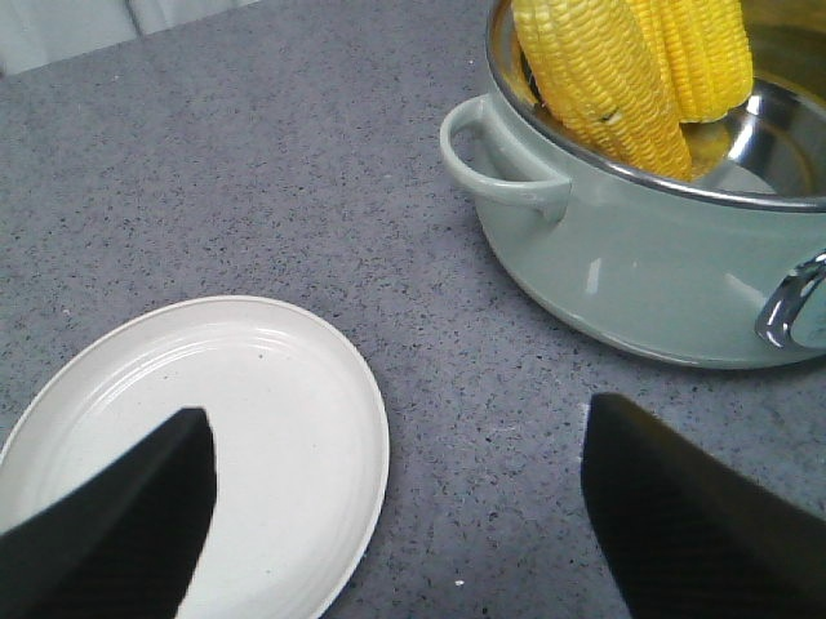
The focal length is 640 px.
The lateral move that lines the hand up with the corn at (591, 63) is 3.2 inches to the right.
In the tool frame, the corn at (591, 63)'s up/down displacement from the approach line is 2.3 inches up.
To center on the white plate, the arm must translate left.
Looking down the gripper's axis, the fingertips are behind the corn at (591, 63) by 6.7 inches.
